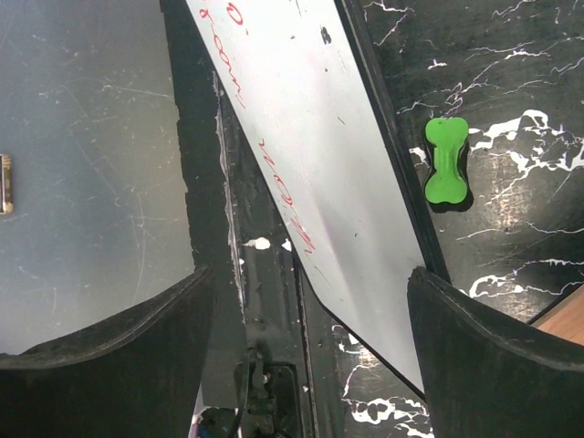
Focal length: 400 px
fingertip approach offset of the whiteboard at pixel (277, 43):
3 inches
